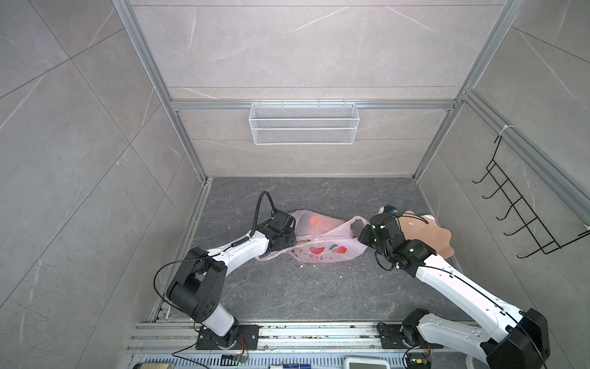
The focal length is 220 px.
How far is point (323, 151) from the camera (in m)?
1.147
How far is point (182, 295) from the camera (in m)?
0.455
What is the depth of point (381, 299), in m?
0.834
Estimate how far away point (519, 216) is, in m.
0.677
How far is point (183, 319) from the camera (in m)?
0.795
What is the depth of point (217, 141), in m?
1.093
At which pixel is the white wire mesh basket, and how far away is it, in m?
(270, 127), 0.955 m
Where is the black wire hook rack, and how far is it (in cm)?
(547, 244), 59.2 cm
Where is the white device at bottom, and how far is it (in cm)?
(350, 362), 66.7 cm
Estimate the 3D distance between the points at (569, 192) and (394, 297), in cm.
57.1
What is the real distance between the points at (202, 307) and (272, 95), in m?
0.797
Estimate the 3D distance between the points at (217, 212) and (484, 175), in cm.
111.7
